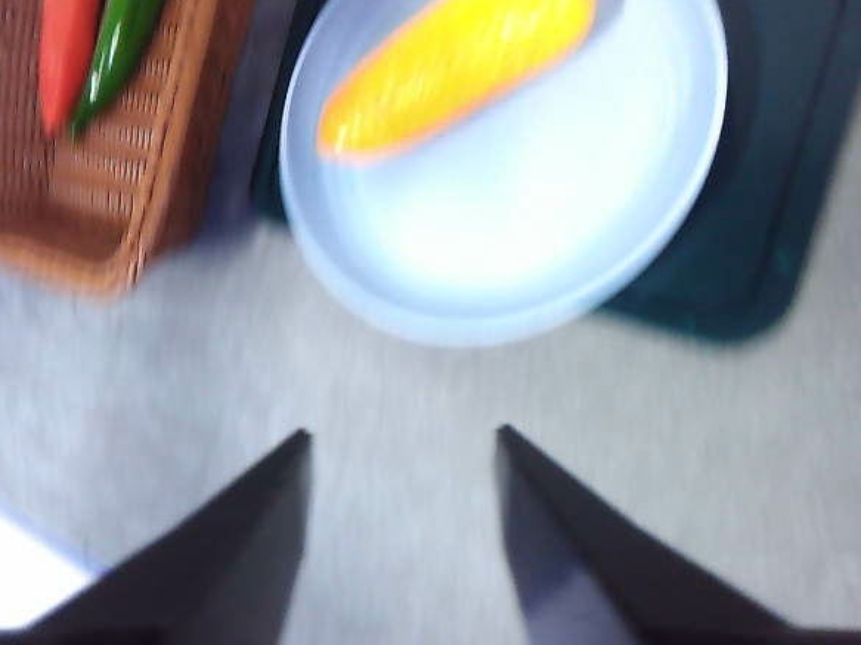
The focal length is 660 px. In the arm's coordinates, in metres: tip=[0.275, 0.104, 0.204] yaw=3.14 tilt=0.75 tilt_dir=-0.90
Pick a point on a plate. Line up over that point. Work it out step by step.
Plate: at (550, 219)
Going straight down, the gripper lands at: (616, 433)
Gap right in the image ≈ -0.020 m
Gap up in the image ≈ 0.091 m
Image right, in the arm's axes = (cos(yaw), sin(yaw)) = (cos(3.14), sin(3.14)) = (-1.000, 0.002)
Image up, in the arm's axes = (-sin(yaw), cos(yaw)) = (-0.002, -1.000)
Move = gap right × image right + gap up × image up = -0.020 × (-1.000, 0.002) + 0.091 × (-0.002, -1.000) = (0.020, -0.091) m
New position = tip + move = (0.275, 0.104) + (0.020, -0.091) = (0.295, 0.013) m
Length of the move = √(0.020² + (-0.091)²) = 0.093 m
Lined up already (within 0.02 m)? 0.093 ≥ 0.02, so no
